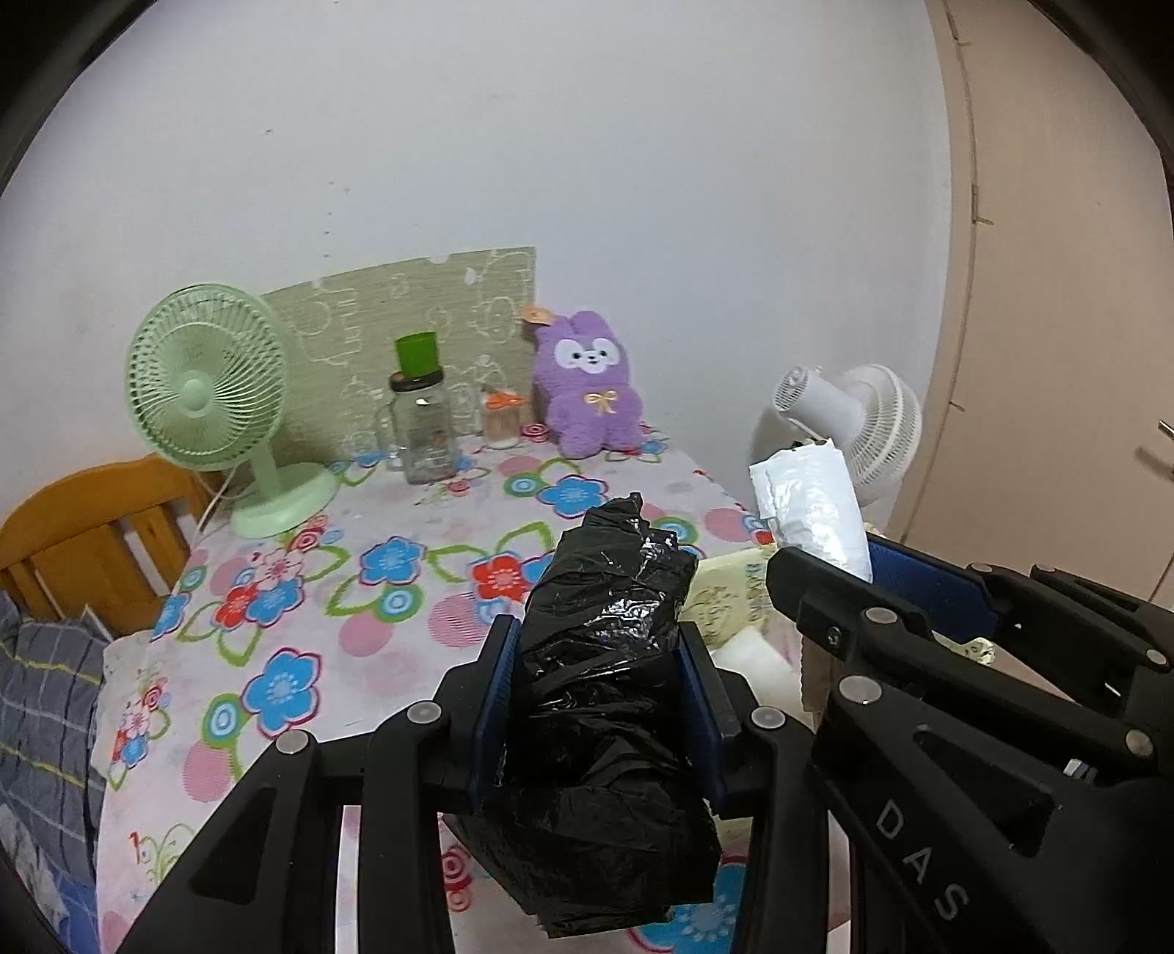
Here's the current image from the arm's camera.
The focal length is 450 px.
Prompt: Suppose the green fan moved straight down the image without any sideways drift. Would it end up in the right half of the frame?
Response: No

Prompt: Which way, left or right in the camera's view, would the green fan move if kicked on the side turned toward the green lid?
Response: Left

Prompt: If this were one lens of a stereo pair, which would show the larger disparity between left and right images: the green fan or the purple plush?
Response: The green fan

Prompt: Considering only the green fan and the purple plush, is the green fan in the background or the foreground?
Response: The foreground

